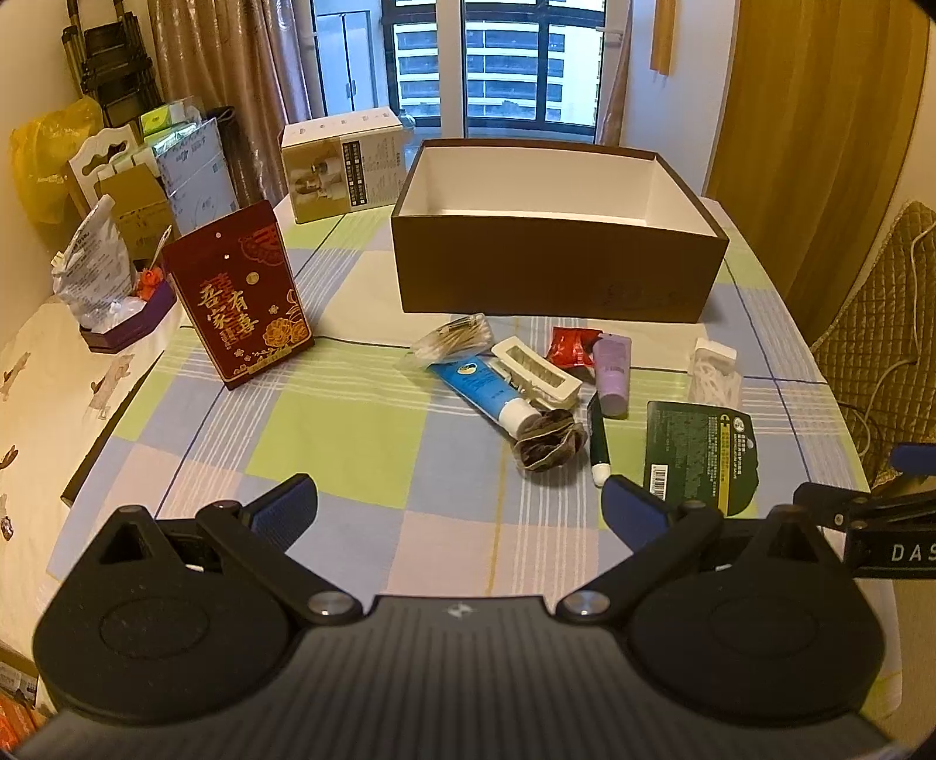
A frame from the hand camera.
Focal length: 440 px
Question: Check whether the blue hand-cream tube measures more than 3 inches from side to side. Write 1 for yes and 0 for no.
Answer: 0

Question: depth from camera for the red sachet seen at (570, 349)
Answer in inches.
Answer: ~15.5 inches

